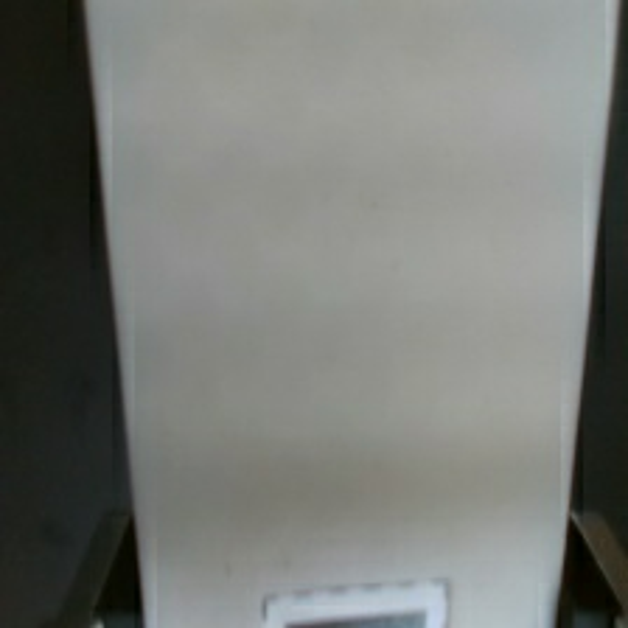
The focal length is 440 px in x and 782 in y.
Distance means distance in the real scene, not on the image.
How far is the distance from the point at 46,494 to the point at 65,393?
0.031 metres

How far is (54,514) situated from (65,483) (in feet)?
0.035

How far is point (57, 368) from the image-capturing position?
0.689 ft

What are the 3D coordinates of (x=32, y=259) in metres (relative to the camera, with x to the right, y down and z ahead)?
(-0.129, -0.013, 0.201)

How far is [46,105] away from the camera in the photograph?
0.634 feet

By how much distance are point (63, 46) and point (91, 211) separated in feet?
0.134

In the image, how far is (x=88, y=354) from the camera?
212 millimetres

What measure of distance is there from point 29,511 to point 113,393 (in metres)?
0.052

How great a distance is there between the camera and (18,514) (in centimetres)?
21.5

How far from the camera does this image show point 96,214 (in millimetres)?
204

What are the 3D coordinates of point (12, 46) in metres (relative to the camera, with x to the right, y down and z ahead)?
(-0.130, -0.063, 0.187)

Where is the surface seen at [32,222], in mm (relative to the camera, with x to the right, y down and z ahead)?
(-128, -22, 199)

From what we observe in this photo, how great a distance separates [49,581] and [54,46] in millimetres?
146

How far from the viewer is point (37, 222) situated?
199 millimetres

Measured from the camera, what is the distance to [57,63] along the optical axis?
0.629ft

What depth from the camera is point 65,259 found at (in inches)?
8.04

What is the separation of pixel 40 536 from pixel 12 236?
8.4cm

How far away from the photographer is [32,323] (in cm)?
20.5
